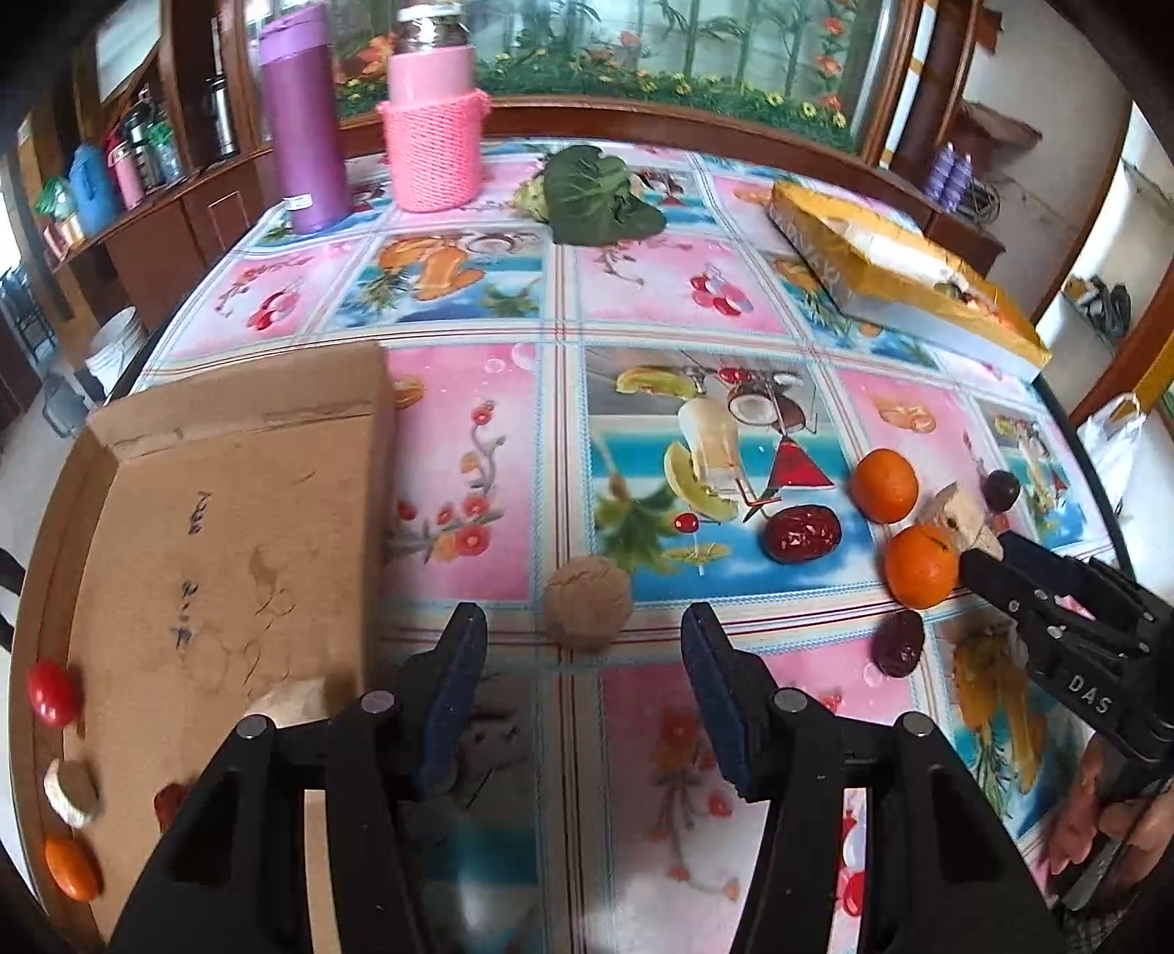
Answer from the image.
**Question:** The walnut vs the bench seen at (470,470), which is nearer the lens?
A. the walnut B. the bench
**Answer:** A

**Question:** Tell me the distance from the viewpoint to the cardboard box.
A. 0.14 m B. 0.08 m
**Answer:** A

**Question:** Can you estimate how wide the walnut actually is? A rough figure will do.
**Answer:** 0.03 m

